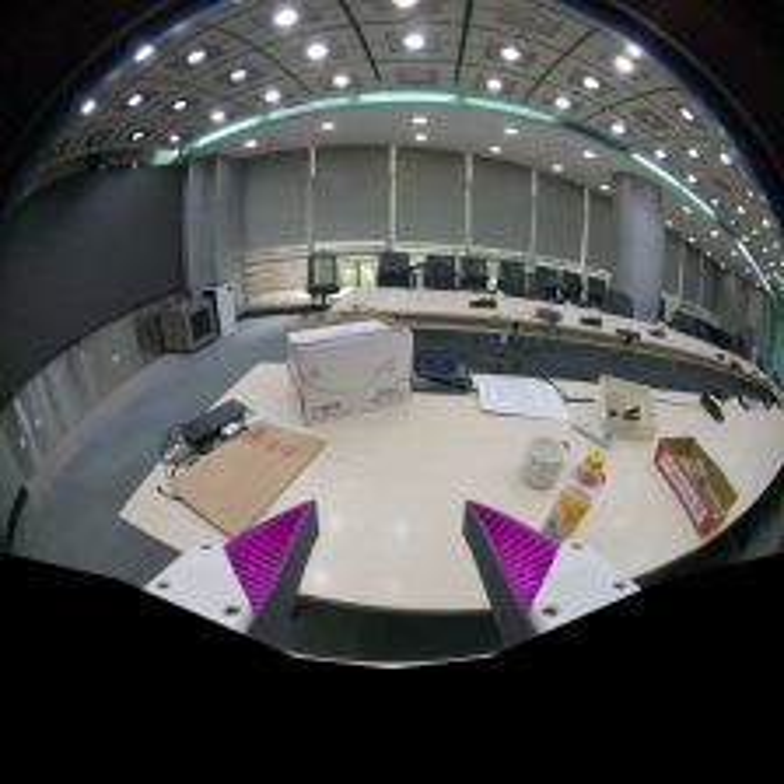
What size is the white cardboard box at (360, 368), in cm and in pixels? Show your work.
Physical span: about 32.0 cm
Edge pixels: (293, 379), (411, 361)
Span in pixels = sqrt((411 - 293)^2 + (379 - 361)^2) = 119 px
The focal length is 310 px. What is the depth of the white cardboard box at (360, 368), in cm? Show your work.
Depth = focal length * physical span / span in pixels = 310 * 32.0 / 119 = 83.4 cm
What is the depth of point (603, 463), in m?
0.351
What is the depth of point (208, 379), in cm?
268.8
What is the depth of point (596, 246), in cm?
489.9
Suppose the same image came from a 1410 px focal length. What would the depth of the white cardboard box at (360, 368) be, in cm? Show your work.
Depth = focal length * physical span / span in pixels = 1410 * 32.0 / 119 = 379.2 cm
